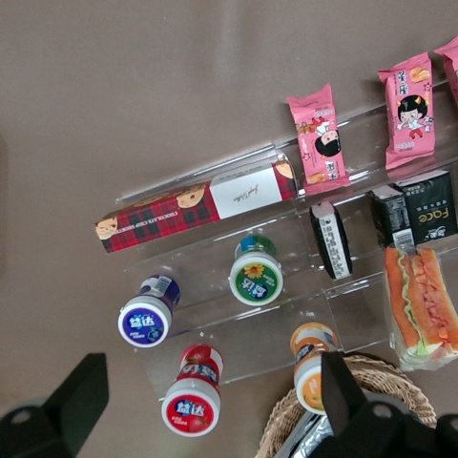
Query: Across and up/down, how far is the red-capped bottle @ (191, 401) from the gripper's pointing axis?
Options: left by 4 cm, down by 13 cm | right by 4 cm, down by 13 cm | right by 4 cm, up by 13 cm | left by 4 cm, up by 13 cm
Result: left by 4 cm, down by 13 cm
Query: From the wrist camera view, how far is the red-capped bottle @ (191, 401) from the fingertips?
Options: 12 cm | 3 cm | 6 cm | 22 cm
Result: 22 cm
